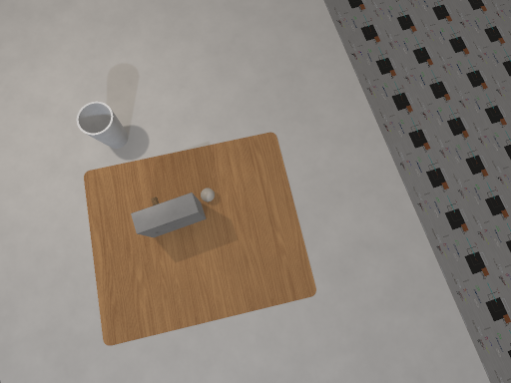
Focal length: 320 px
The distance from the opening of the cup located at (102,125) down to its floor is 9.6 cm.
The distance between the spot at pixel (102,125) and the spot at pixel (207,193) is 26.2 cm.
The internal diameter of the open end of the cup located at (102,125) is 5.9 cm.
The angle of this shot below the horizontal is 78 degrees.
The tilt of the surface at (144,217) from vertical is 90 degrees.
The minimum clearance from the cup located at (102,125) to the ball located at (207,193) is 19.7 cm.
